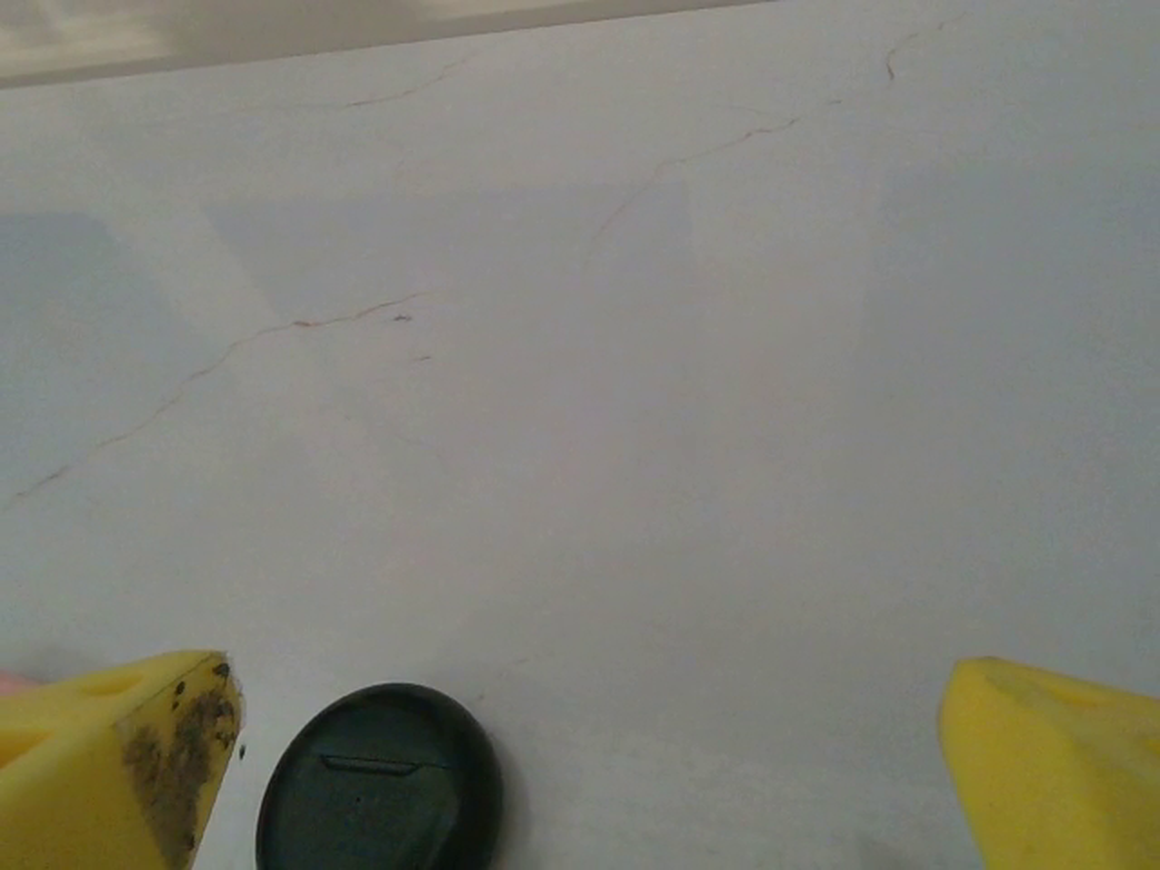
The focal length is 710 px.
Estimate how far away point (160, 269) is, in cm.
30.8
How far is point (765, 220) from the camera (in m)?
0.245
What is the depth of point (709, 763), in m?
0.144
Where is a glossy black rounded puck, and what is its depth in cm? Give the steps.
Position in the image: (388, 783)
Edges: (272, 776), (499, 776)
Apparent span = 499 − 272 = 227 px
True span ≈ 4.6 cm
Depth = focal length × true span / apparent span = 710 × 4.6 / 227 = 14.4 cm
